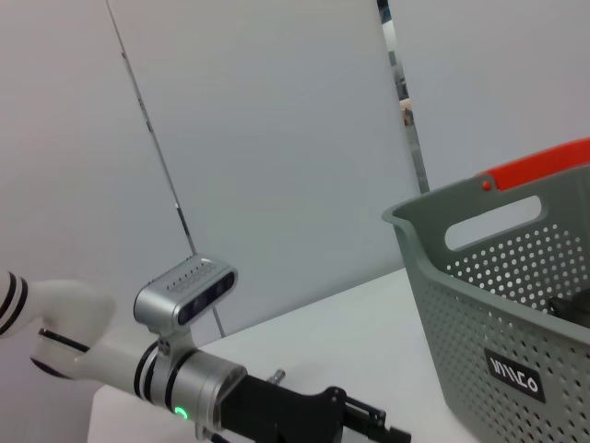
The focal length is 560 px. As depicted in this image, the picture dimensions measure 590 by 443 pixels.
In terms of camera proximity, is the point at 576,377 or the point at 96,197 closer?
the point at 576,377

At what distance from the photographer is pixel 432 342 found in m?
0.482

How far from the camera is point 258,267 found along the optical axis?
88.0 cm

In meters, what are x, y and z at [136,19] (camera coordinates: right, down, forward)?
(-0.227, -0.281, 0.779)

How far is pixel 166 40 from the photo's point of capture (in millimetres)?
793

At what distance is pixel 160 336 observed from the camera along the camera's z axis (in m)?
0.462

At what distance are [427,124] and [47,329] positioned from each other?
631mm

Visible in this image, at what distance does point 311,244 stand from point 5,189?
44.6 cm

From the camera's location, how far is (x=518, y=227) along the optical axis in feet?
1.847

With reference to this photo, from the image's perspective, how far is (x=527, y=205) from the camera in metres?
0.750

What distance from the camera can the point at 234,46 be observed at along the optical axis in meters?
0.817

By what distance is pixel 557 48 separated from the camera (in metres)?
0.682

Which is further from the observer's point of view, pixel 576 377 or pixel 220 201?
pixel 220 201

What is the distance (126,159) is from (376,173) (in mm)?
388

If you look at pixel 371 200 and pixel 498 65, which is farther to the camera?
pixel 371 200

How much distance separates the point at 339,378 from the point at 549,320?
0.364 m

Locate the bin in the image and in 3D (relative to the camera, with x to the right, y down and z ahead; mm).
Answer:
[502, 304], at (122, 49, 341)

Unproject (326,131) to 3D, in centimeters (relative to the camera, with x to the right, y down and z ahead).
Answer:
(4.1, -14.4, 87.5)
